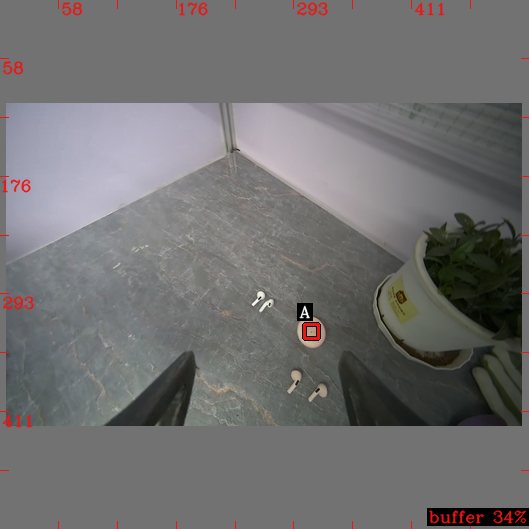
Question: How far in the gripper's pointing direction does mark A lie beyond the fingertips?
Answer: 6.5 in.

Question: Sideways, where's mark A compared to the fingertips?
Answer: 3.2 in right.

